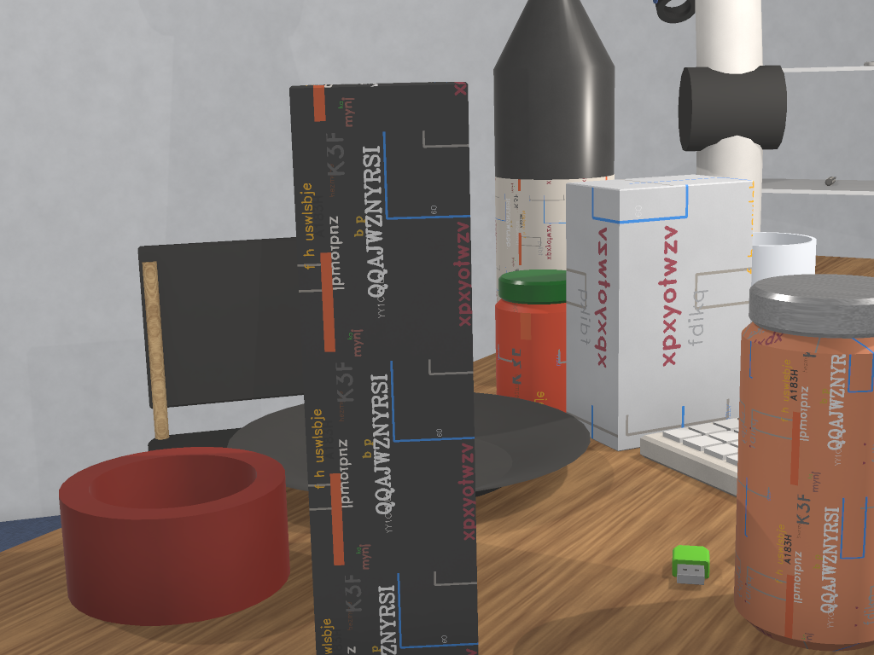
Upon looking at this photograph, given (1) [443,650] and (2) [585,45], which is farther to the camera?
(2) [585,45]

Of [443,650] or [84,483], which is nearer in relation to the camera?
[443,650]

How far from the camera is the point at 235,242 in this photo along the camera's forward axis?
94.58 inches

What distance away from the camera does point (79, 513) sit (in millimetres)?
515

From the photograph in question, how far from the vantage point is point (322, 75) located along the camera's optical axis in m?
3.300

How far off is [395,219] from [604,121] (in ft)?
1.540

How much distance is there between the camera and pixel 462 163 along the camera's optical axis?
1.362ft

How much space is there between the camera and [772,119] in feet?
3.523

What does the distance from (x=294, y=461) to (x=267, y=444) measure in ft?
0.075

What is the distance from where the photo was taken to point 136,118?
3.188 m

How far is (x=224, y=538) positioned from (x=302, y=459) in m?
0.203

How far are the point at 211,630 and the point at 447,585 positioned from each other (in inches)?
4.78

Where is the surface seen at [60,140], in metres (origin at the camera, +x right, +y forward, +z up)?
(-0.987, 3.146, 0.491)

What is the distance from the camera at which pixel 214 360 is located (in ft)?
7.983

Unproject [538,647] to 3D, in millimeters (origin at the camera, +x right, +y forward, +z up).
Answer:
(41, 486, -130)

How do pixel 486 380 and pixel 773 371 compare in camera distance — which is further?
pixel 486 380

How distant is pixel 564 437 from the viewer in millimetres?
712
